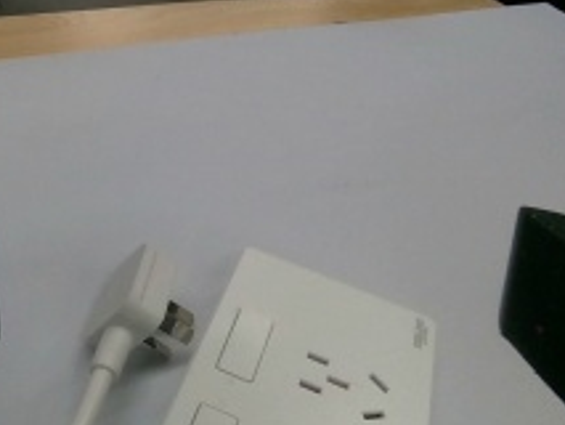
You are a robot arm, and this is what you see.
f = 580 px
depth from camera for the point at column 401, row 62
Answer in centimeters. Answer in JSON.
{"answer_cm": 47.6}

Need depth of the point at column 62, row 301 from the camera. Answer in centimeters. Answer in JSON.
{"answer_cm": 23.1}

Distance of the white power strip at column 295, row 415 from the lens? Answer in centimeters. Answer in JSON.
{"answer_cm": 19.8}

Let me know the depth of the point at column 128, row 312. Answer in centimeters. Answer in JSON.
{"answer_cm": 19.8}

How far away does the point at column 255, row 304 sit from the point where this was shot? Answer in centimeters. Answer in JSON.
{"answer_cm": 22.8}

